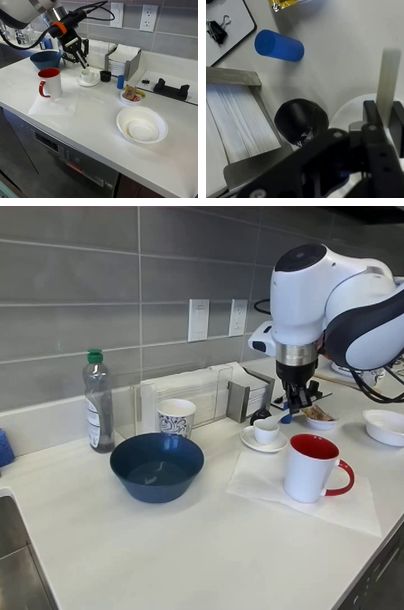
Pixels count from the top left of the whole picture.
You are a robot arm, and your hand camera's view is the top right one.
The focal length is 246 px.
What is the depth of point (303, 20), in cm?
33.3
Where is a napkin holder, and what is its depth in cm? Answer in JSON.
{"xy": [223, 76], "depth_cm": 30.0}
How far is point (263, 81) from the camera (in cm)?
35.8
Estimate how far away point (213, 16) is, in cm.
39.2
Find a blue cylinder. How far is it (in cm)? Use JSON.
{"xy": [280, 45], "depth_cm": 28.2}
